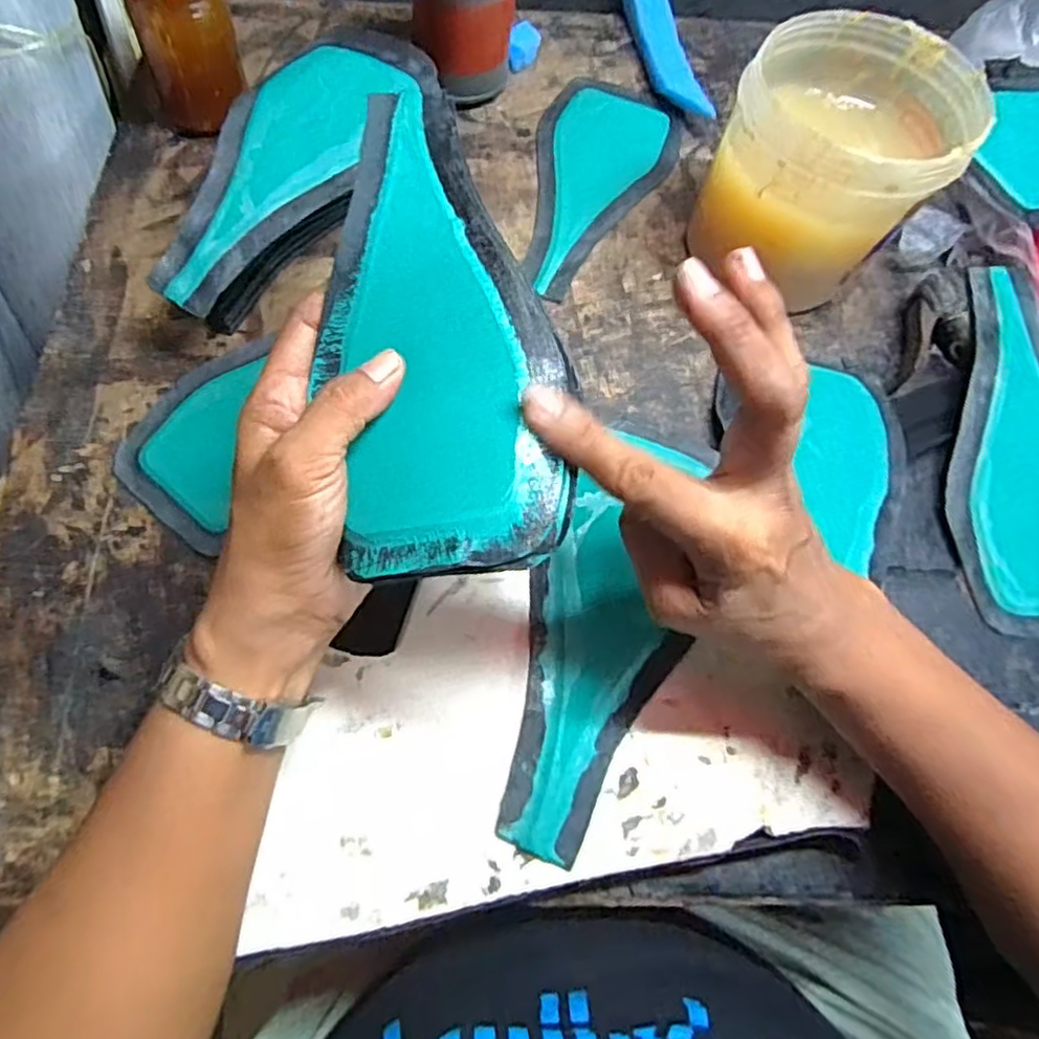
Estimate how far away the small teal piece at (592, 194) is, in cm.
49.3
